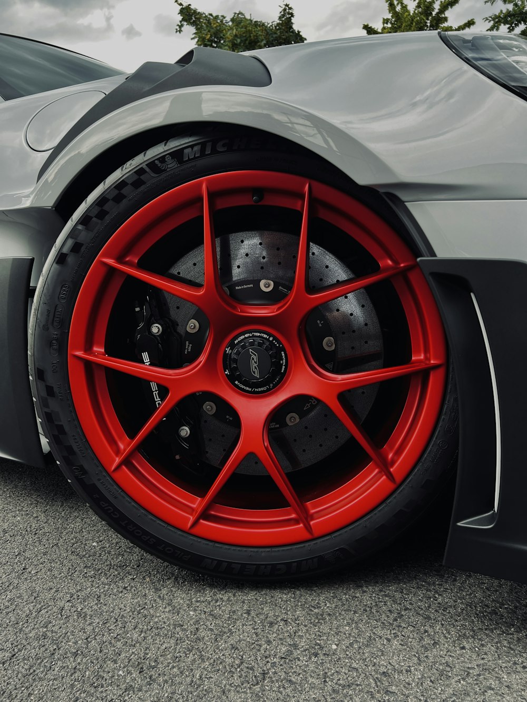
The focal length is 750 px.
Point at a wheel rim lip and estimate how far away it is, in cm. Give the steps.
Position in the image: (183, 500)
Edges: (105, 247), (389, 494)
Apparent span = √((389 − 105)² + (494 − 247)²) = 376 px
Real span ≈ 54.2 cm
Distance = focal length × real span / apparent span = 750 × 54.2 / 376 = 108.1 cm
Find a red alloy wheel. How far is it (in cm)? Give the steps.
Position in the image: (267, 401)
Edges: (113, 235), (391, 491)
Apparent span = √((391 − 113)² + (491 − 235)²) = 378 px
Real span ≈ 53.9 cm
Distance = focal length × real span / apparent span = 750 × 53.9 / 378 = 106.9 cm
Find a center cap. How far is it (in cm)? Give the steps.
Position in the image: (255, 362)
Edges: (227, 345), (283, 378)
Apparent span = √((283 − 227)² + (378 − 345)²) = 65 px
Real span ≈ 9.2 cm
Distance = focal length × real span / apparent span = 750 × 9.2 / 65 = 106.2 cm
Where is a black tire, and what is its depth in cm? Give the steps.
Position in the image: (68, 423)
Edges: (86, 202), (314, 571)
Apparent span = √((314 − 86)² + (571 − 202)²) = 434 px
Real span ≈ 62.2 cm
Distance = focal length × real span / apparent span = 750 × 62.2 / 434 = 107.5 cm
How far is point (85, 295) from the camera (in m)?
1.075
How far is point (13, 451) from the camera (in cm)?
120.9
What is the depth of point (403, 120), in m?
0.950
